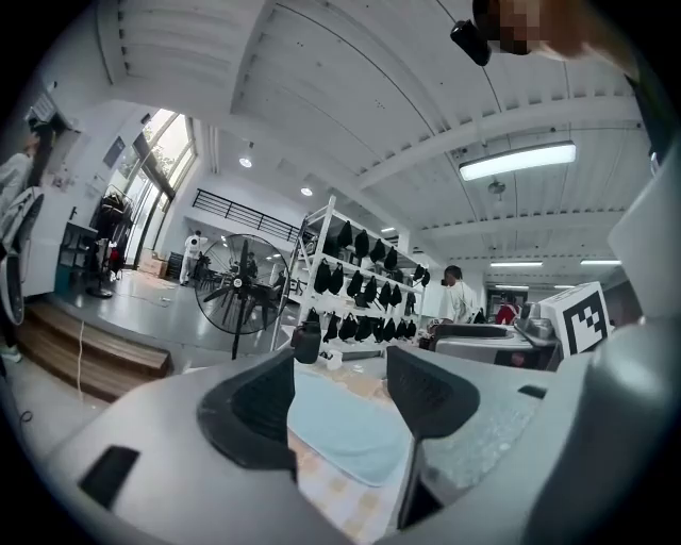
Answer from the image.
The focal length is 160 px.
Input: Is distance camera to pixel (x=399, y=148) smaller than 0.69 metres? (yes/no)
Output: no
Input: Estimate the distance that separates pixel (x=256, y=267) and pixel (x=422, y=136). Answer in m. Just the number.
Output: 2.11
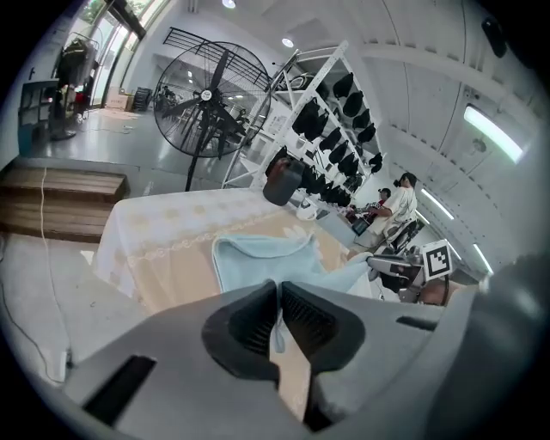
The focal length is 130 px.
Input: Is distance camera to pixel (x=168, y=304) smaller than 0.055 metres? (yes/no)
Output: no
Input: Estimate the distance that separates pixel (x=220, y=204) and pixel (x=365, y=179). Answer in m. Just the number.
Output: 2.49
